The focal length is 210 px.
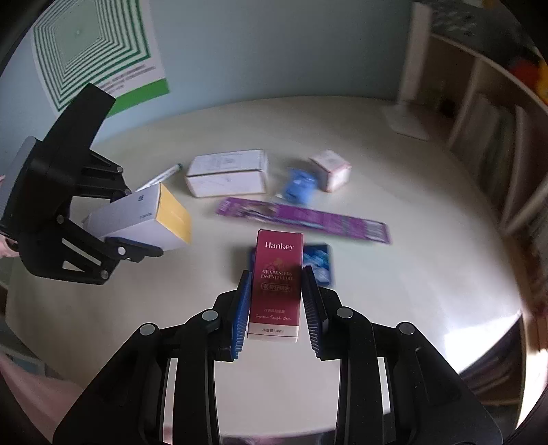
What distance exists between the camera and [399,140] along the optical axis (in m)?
0.379

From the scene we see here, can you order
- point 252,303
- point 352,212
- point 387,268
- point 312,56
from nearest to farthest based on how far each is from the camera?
1. point 252,303
2. point 387,268
3. point 352,212
4. point 312,56

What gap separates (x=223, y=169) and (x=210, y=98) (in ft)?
1.181

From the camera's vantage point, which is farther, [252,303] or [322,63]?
[322,63]

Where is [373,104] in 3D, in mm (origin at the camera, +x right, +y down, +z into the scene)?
(275, -337, 482)

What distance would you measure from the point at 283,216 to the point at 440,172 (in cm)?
34.4

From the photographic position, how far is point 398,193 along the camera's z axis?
0.295 metres

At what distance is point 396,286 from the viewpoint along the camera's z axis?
216 millimetres

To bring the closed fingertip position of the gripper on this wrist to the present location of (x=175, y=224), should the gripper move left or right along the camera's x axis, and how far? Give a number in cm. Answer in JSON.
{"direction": "left", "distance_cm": 8.0}

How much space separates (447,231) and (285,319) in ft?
0.990

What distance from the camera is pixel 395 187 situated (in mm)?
303

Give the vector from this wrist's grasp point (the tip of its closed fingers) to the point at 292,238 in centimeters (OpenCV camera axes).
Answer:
(0.9, -2.7, -0.1)

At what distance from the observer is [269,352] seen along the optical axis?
187mm

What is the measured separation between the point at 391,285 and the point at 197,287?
23.3 centimetres

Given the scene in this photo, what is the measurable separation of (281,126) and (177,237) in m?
0.342

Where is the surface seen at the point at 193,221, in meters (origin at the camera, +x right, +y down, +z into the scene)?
(-0.118, -0.002, 0.281)

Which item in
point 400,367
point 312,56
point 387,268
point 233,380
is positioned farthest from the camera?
point 312,56

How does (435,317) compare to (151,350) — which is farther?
(435,317)

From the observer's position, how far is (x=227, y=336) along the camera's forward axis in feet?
0.225

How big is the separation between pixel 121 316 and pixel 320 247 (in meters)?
0.275

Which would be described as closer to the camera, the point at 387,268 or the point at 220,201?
the point at 387,268

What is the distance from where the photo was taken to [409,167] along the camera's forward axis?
0.330 m

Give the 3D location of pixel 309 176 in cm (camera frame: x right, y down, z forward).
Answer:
(4.6, -6.6, 28.9)

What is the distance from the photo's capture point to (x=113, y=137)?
1.581ft

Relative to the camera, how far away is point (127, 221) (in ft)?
0.425

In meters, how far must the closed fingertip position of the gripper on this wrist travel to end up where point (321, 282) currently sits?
0.093

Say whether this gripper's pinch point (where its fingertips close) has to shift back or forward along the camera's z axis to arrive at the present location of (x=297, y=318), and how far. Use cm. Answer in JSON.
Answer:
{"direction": "back", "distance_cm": 2.0}
